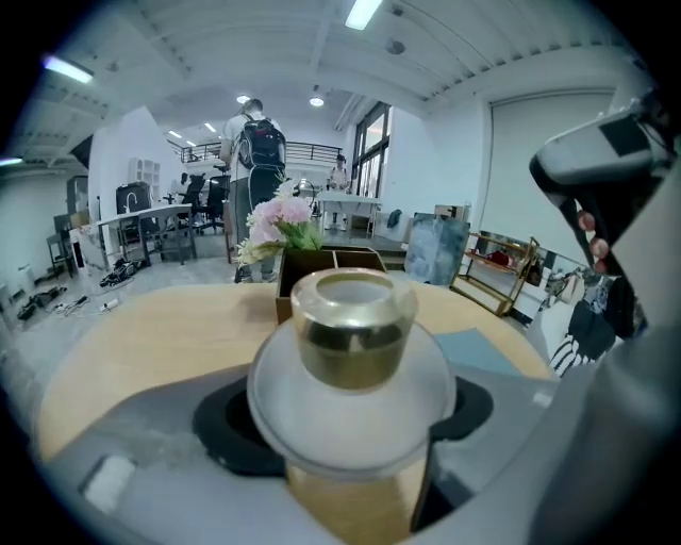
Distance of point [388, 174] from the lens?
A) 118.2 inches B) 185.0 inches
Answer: A) 118.2 inches
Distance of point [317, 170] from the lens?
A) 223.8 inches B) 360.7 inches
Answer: A) 223.8 inches
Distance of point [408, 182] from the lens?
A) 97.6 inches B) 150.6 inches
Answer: A) 97.6 inches
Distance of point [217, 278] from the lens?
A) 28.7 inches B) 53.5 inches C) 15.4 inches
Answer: B) 53.5 inches
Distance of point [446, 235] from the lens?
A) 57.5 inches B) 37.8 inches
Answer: A) 57.5 inches
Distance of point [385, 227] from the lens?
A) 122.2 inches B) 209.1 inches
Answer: A) 122.2 inches
